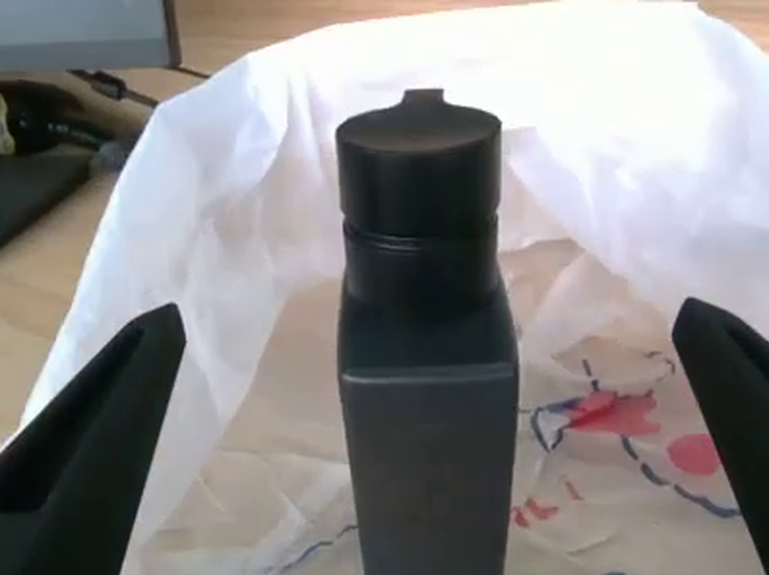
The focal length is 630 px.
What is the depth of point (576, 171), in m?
0.233
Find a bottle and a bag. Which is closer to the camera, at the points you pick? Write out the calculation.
Bottle: pixel (425, 428), depth ≈ 11.8 cm
Bag: pixel (642, 213), depth ≈ 22.6 cm
Depths: 11.8 < 22.6
Closer to the camera: bottle
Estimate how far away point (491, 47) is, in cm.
22.5
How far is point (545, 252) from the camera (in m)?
0.285
